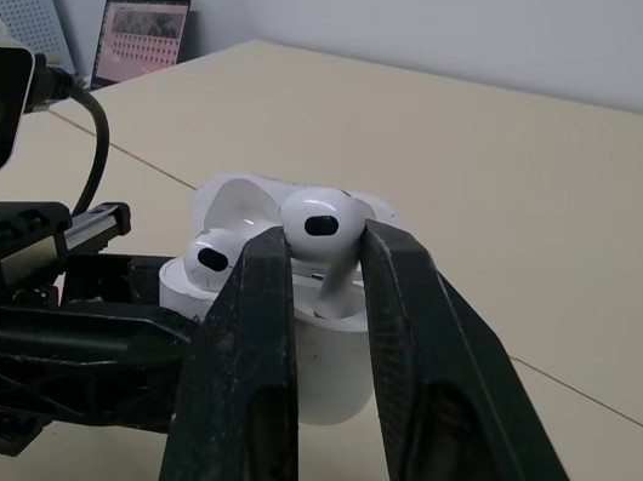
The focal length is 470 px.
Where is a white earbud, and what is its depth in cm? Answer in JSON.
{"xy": [324, 221], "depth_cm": 9.6}
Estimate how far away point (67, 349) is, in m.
0.10
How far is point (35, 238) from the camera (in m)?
0.12
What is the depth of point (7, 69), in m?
0.12
